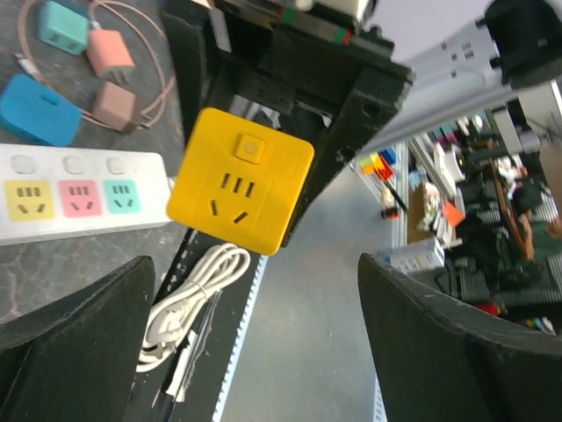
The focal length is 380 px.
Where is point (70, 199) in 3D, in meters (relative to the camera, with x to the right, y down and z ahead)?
(-0.184, -0.010, 0.321)

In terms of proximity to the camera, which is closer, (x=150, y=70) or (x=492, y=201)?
(x=150, y=70)

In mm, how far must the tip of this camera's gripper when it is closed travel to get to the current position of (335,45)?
91

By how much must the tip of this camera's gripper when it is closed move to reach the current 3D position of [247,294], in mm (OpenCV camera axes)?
(-35, 92, 352)

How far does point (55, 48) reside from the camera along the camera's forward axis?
381mm

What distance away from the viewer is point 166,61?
50.7 centimetres

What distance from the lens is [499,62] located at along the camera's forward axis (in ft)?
1.308

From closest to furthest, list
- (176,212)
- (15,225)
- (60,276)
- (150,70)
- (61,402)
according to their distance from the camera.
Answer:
(61,402) → (176,212) → (15,225) → (60,276) → (150,70)

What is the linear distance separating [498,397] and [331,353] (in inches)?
23.13

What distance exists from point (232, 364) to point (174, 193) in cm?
32.7

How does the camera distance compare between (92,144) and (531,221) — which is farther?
(531,221)

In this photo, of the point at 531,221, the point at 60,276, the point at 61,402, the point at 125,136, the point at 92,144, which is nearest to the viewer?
the point at 61,402

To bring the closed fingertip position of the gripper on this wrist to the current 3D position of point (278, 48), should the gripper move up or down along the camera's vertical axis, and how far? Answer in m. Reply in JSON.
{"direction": "up", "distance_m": 0.091}

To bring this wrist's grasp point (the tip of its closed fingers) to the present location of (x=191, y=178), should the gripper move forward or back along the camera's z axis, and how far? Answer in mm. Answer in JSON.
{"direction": "forward", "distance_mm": 34}

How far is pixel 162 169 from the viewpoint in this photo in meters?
0.411

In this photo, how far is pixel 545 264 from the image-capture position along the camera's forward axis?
3.329m

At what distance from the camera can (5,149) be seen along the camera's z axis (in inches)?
11.40

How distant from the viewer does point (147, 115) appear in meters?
0.454

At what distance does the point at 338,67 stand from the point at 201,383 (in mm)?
363

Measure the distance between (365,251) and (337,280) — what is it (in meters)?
0.155

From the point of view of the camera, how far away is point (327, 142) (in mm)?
185

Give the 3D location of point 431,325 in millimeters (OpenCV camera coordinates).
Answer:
(33, 25, 86)

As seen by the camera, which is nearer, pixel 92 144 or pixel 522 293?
pixel 92 144

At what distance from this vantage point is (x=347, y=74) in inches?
6.55

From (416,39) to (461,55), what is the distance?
0.327 meters

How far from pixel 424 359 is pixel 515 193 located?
3697 millimetres

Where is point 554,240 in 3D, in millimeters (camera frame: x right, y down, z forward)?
(2189, 237, 3153)
